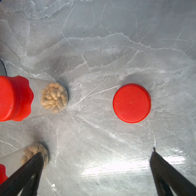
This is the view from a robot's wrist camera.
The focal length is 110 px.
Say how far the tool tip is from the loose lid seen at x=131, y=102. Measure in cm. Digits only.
12.3
